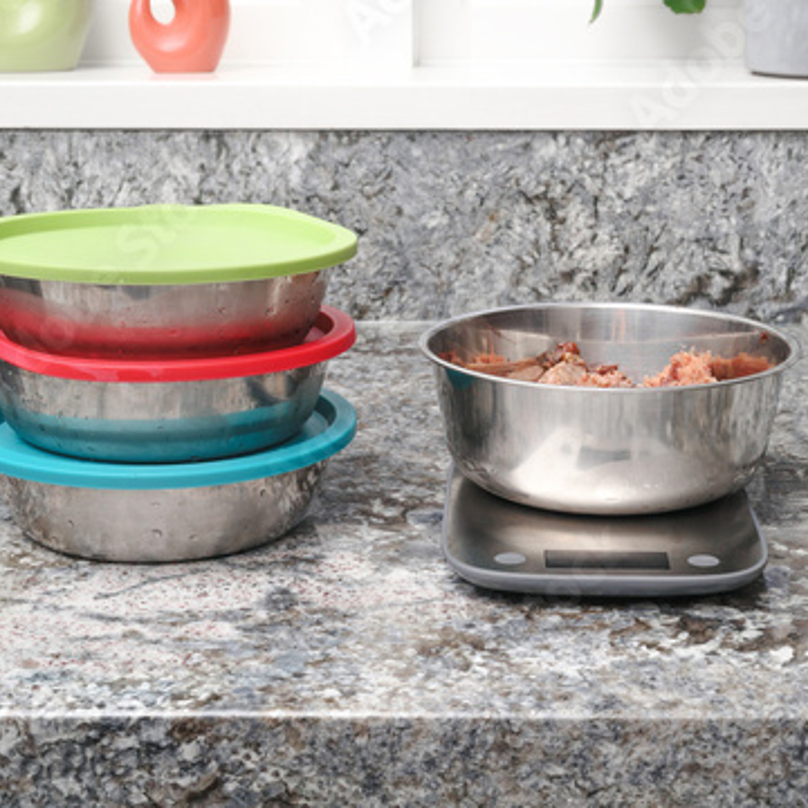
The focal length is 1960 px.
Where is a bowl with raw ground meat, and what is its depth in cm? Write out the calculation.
Pixel: (609, 402)
Edges: (438, 398), (775, 407)
Apparent size = √((775 - 438)² + (407 - 398)²) = 337 px
True size ≈ 17.4 cm
Distance = focal length · true size / apparent size = 1960 · 17.4 / 337 = 101.2 cm
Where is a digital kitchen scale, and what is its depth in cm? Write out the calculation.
Pixel: (600, 546)
Edges: (443, 539), (766, 555)
Apparent size = √((766 - 443)² + (555 - 539)²) = 323 px
True size ≈ 16.4 cm
Distance = focal length · true size / apparent size = 1960 · 16.4 / 323 = 99.5 cm
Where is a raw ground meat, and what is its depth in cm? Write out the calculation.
Pixel: (611, 375)
Edges: (441, 357), (768, 369)
Apparent size = √((768 - 441)² + (369 - 357)²) = 327 px
True size ≈ 18.5 cm
Distance = focal length · true size / apparent size = 1960 · 18.5 / 327 = 110.9 cm
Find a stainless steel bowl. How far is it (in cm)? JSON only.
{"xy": [155, 398], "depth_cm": 98.2}
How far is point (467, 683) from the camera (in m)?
0.90
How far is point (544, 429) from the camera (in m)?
1.00
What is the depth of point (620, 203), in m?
1.48
